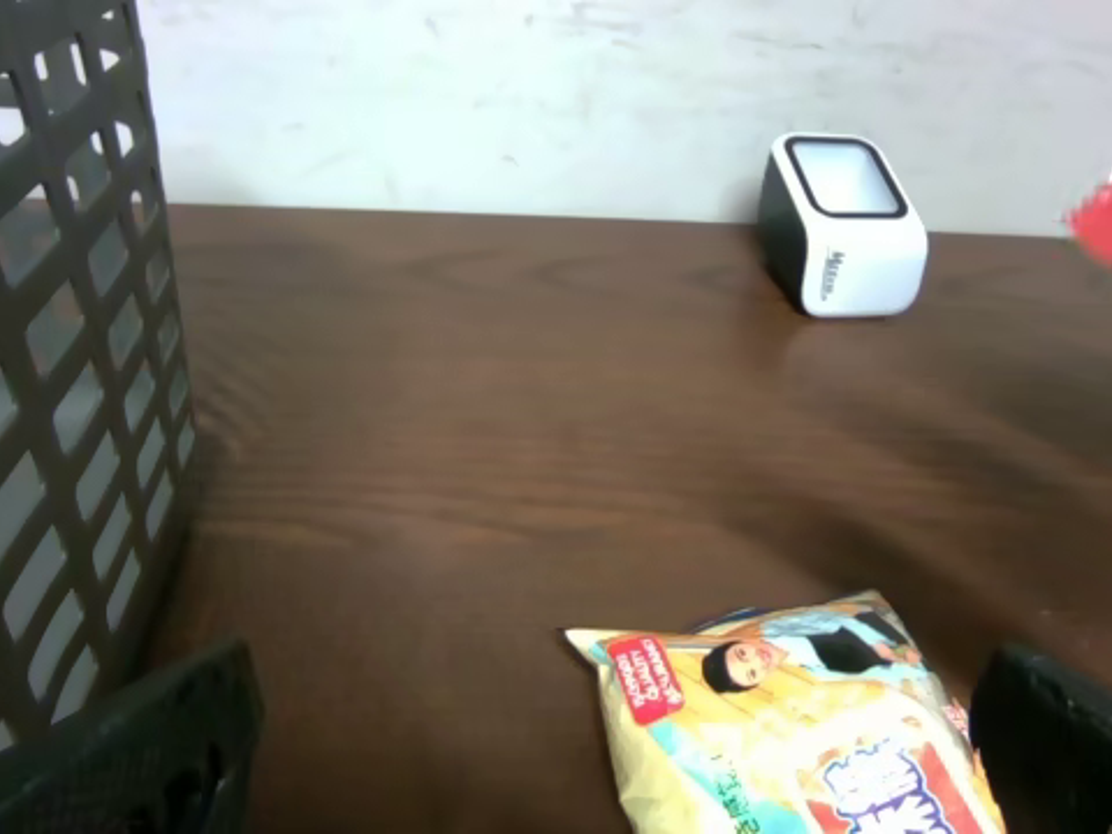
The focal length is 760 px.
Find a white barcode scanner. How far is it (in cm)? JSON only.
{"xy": [842, 228], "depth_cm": 47.5}
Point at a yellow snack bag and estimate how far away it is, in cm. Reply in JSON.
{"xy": [788, 726], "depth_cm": 24.9}
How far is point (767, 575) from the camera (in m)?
0.324
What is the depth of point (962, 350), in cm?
49.3
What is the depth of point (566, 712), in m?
0.265
